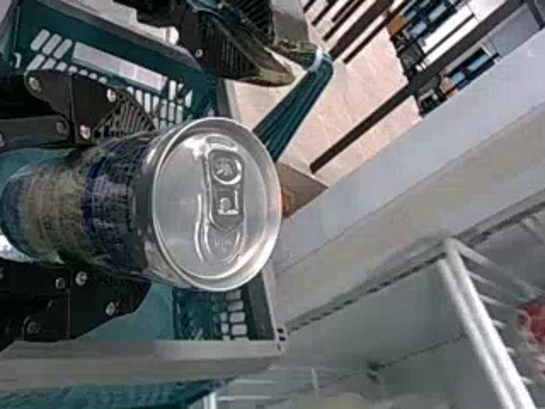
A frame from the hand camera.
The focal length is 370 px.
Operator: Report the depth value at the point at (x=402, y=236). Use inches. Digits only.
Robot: 10.2
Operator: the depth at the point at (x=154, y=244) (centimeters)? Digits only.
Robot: 10.3
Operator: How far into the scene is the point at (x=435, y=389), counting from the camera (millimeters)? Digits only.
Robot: 520
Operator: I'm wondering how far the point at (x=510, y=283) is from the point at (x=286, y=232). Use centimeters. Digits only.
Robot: 19.0
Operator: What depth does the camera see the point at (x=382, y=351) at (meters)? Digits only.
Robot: 0.510
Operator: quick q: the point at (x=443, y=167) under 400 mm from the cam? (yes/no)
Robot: Yes.
